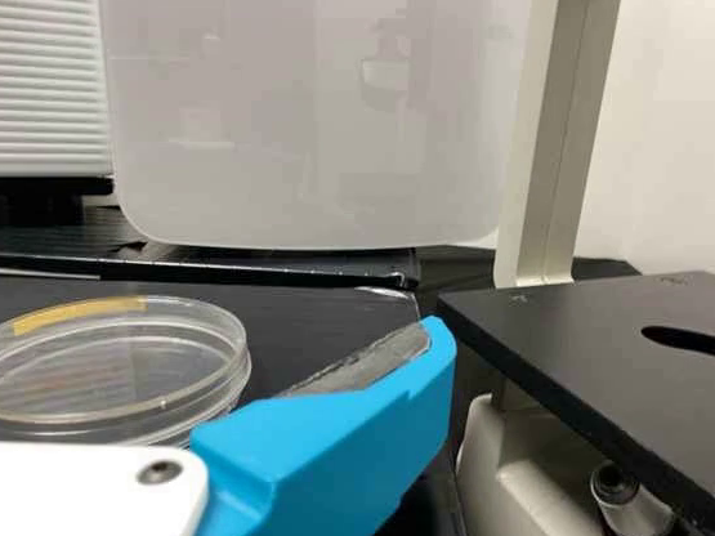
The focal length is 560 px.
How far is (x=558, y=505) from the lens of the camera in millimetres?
251

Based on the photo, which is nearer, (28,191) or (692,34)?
(28,191)

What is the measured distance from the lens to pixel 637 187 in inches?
40.10

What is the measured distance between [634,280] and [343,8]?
245 millimetres

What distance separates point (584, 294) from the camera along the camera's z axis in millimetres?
276

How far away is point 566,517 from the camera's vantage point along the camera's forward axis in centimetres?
24.5

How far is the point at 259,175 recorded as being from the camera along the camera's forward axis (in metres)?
0.400

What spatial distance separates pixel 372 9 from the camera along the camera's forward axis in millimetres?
369

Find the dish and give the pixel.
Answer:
(104,366)

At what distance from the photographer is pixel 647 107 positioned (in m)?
0.984

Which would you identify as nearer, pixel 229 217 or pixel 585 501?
pixel 585 501

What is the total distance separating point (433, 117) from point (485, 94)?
39mm

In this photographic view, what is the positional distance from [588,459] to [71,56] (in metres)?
0.449

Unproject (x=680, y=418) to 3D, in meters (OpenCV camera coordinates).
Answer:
(0.098, 0.046, 0.170)

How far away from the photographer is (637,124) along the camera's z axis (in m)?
0.994

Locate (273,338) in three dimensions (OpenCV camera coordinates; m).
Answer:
(-0.041, 0.034, 0.274)

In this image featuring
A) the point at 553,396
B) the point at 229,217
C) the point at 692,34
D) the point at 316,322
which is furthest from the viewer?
the point at 692,34

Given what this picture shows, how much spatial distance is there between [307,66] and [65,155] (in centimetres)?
22.2
